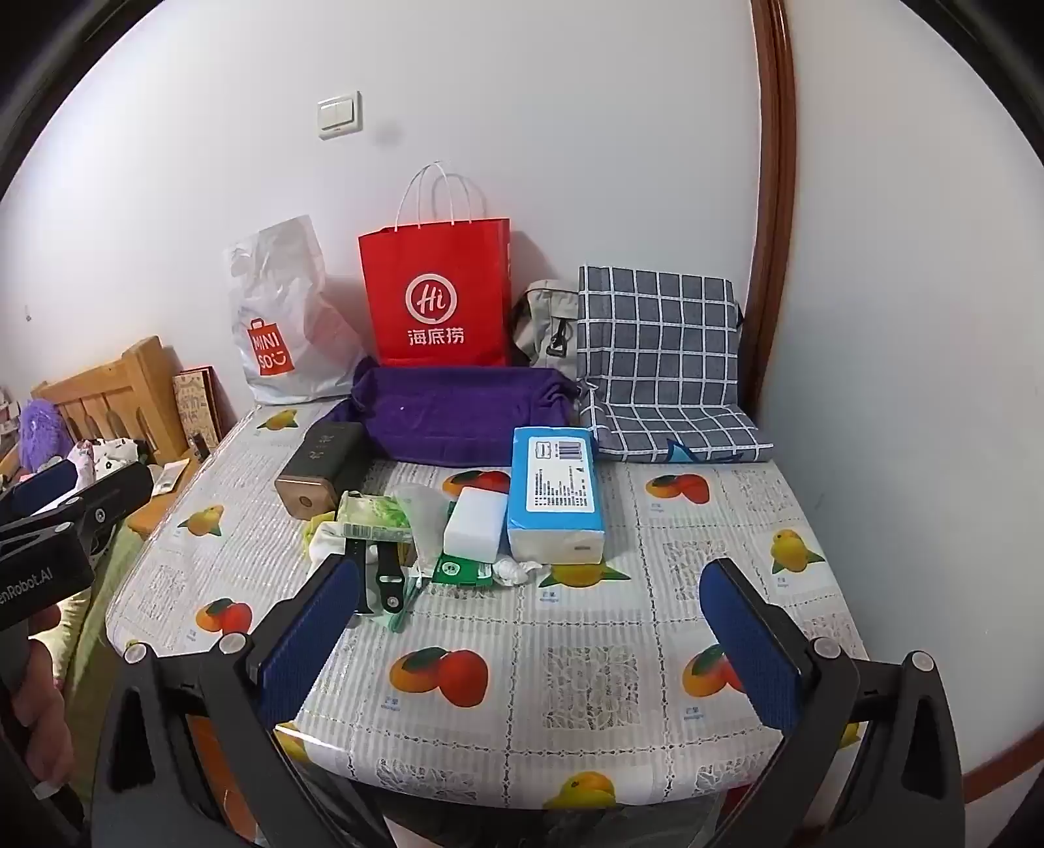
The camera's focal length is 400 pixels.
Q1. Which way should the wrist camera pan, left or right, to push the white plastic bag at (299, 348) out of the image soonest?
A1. right

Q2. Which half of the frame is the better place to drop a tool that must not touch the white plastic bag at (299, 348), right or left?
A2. right

